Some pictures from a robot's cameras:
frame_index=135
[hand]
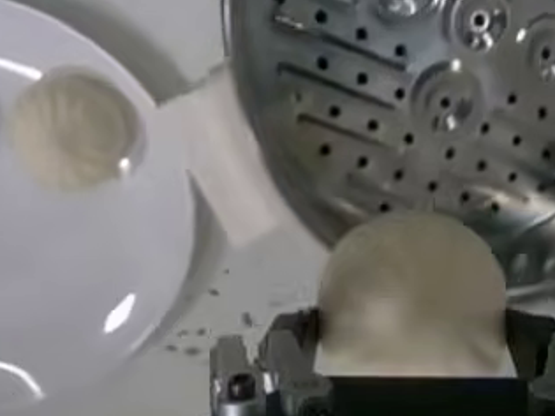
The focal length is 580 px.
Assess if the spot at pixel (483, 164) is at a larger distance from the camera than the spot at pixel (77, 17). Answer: no
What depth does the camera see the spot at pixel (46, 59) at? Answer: roughly 43.3 cm
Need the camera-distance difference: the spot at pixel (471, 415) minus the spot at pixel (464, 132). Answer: roughly -19.8 cm
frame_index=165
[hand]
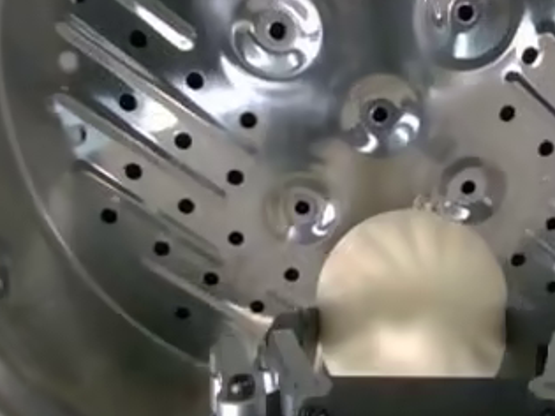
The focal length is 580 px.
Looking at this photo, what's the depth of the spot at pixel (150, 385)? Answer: roughly 25.6 cm
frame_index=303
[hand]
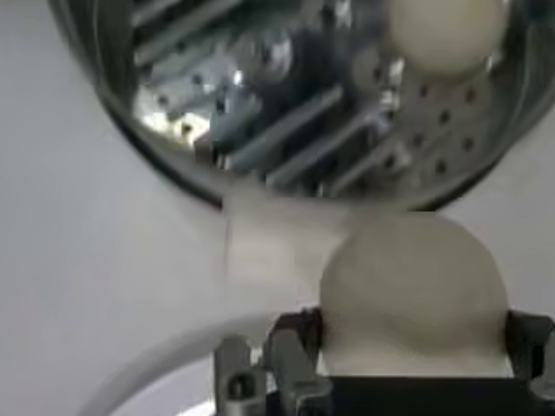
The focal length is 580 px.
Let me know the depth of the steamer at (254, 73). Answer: roughly 36.6 cm
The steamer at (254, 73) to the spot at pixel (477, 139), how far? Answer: roughly 14.6 cm
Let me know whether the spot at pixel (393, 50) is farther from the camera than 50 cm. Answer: no
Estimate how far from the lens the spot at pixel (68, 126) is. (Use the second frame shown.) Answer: roughly 23.9 cm
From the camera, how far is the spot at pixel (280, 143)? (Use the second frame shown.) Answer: roughly 23.8 cm
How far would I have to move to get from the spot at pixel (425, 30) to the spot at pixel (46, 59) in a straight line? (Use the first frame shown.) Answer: roughly 26.8 cm
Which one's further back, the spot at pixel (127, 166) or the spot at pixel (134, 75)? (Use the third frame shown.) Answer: the spot at pixel (127, 166)
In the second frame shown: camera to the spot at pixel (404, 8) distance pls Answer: roughly 21.1 cm
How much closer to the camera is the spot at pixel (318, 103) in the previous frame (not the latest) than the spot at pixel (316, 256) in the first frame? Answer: 29.6 cm
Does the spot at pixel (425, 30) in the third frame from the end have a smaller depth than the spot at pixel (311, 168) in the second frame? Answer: no
